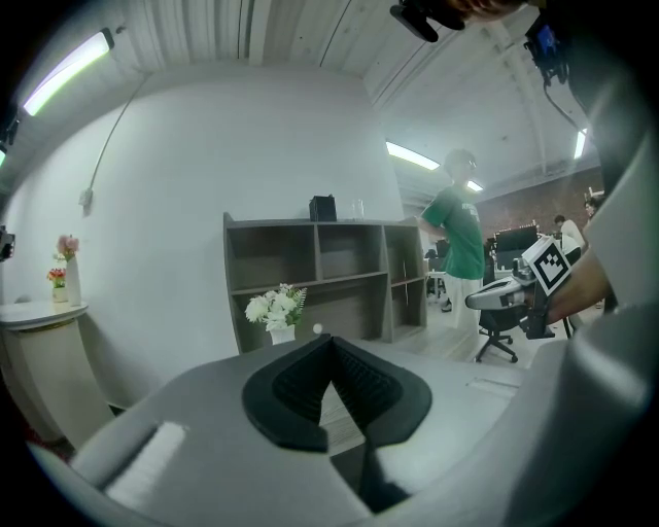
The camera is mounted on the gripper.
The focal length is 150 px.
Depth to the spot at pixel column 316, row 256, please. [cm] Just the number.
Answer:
55.7
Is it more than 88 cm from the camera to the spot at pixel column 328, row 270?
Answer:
Nope.
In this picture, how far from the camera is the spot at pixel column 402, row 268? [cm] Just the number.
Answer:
84.8
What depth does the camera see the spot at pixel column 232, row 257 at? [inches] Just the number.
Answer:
19.5
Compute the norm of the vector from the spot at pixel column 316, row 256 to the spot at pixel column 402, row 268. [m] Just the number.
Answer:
0.552
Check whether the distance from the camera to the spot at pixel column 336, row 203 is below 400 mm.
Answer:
Nope.
